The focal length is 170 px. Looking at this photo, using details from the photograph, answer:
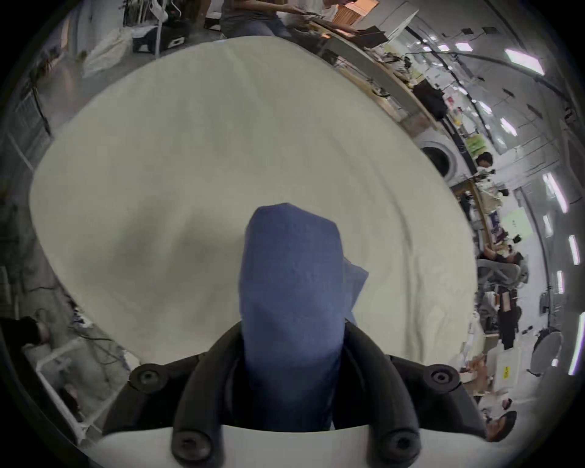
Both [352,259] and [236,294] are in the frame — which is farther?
[352,259]

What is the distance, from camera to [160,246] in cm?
15.7

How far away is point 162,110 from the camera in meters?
0.19

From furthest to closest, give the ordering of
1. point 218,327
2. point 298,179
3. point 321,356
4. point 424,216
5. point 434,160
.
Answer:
point 434,160 > point 424,216 > point 298,179 > point 218,327 > point 321,356

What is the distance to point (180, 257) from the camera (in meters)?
0.17

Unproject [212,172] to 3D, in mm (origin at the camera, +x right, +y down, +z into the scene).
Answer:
(-106, -83, 205)

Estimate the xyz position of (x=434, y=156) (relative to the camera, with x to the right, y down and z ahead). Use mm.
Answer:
(1125, -624, 983)

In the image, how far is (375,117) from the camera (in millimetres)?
537

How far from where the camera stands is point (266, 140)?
25.8 cm

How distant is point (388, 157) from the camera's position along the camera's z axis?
0.45 metres

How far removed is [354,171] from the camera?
33.6cm

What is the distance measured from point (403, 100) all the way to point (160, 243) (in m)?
1.37

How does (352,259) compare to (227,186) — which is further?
(352,259)

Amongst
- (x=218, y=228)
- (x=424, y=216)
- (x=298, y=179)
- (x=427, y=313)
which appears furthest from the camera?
(x=424, y=216)

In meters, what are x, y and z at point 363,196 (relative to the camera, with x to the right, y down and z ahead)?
(0.143, -0.077, 0.327)

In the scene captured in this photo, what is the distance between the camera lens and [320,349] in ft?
0.21

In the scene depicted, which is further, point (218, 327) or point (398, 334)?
point (398, 334)

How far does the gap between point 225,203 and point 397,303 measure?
36.6 centimetres

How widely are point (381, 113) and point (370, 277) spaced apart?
2.570ft

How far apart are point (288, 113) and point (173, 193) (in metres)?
0.27

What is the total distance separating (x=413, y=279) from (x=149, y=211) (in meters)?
0.52

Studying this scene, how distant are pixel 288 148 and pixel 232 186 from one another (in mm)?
127

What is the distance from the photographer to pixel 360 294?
0.27 meters
